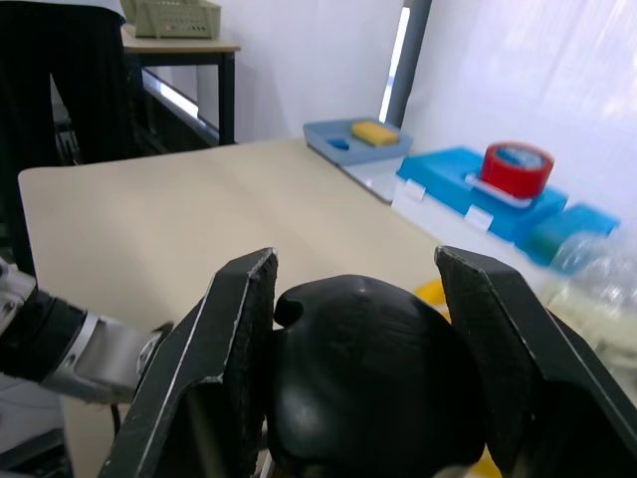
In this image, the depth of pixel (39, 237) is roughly 53 cm.
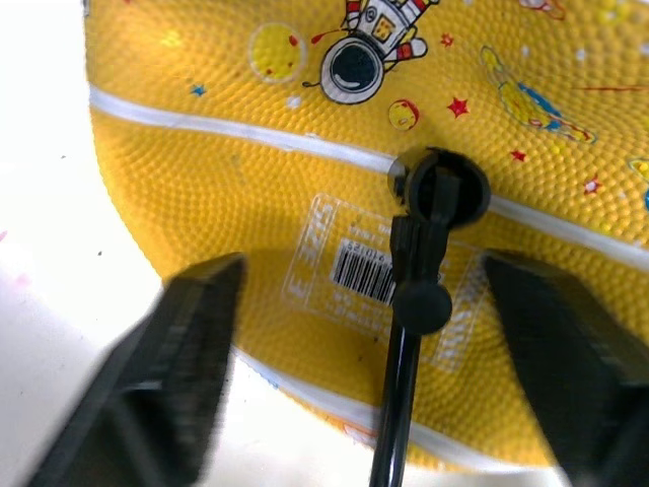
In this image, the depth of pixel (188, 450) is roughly 7 cm.
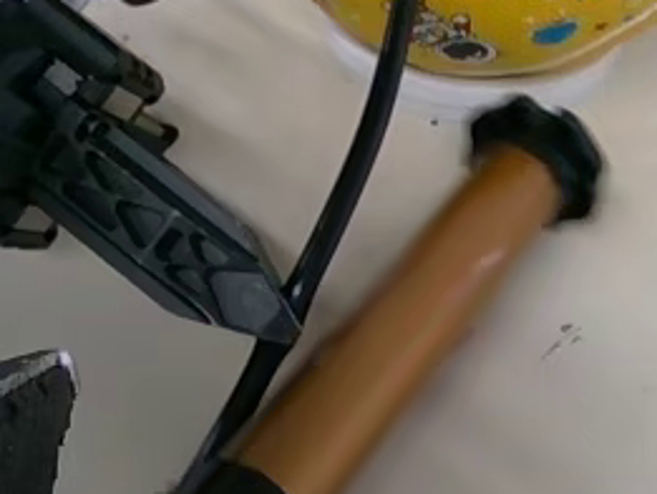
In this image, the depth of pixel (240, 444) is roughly 23 cm.
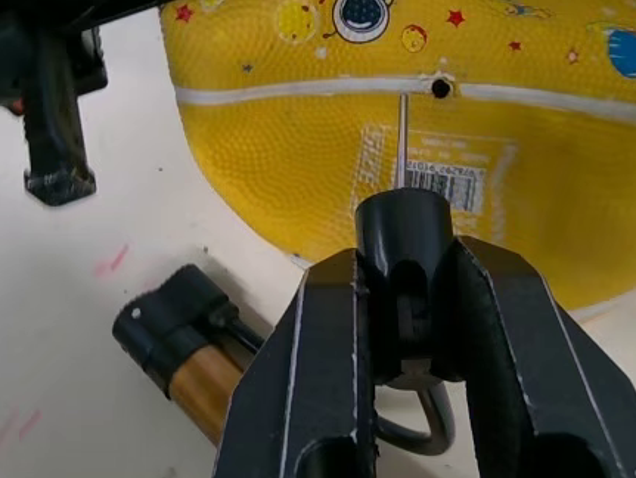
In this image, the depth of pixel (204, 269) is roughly 28 cm.
